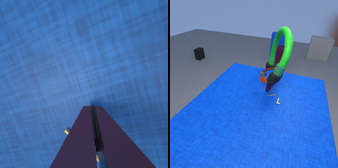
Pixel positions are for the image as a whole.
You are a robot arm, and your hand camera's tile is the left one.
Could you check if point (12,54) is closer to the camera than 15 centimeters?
yes
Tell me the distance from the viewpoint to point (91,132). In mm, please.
62 millimeters
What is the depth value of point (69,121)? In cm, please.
10.9 centimeters
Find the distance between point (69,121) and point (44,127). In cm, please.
3.2 centimeters
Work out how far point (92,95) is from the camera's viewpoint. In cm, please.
9.8 centimeters
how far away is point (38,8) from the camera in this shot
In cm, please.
9.4 centimeters
